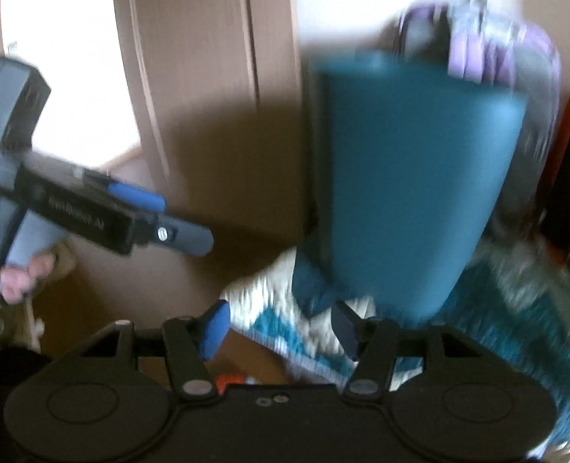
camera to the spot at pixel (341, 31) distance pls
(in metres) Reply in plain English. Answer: The camera is separated from the spot at pixel (341, 31) by 0.608 m.
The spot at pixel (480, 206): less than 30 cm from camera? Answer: Yep.
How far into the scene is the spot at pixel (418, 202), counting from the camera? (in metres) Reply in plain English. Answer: The estimated depth of the spot at pixel (418, 202) from the camera is 0.238 m.
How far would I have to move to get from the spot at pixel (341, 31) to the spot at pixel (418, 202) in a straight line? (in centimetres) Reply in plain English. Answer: Between the spot at pixel (341, 31) and the spot at pixel (418, 202), the distance is 62.9 cm.
